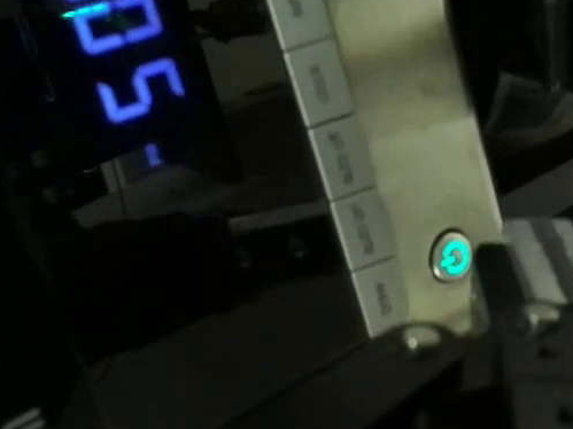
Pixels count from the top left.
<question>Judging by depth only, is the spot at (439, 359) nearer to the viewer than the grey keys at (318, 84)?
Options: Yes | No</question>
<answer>Yes</answer>
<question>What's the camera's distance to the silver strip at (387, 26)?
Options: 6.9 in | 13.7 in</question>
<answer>6.9 in</answer>
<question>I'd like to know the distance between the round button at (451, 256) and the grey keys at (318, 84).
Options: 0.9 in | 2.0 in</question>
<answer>2.0 in</answer>
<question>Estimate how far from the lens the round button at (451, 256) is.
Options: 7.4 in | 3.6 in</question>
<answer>7.4 in</answer>
